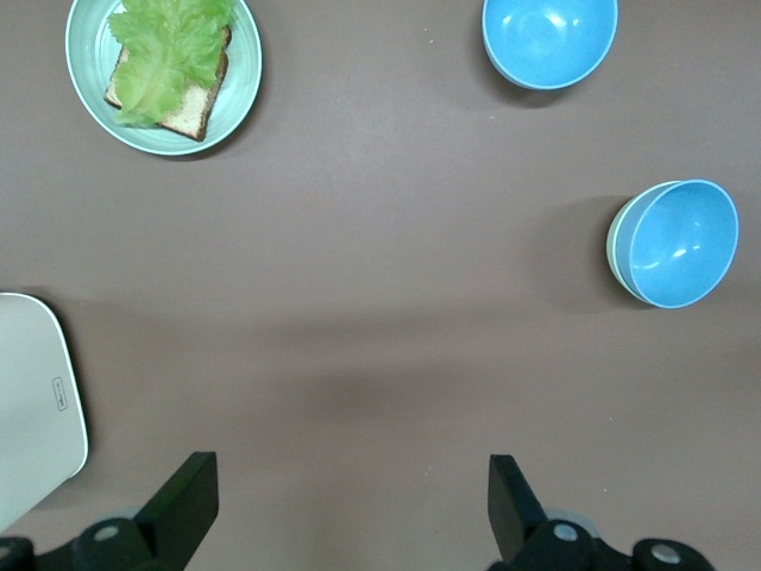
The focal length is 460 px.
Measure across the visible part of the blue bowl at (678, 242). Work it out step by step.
Real size: about 13.1 cm
Edges: (607, 244), (737, 244)
Apparent size = 737 - 607 = 130 px
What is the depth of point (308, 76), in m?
0.499
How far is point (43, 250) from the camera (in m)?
0.520
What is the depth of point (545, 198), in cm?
52.7
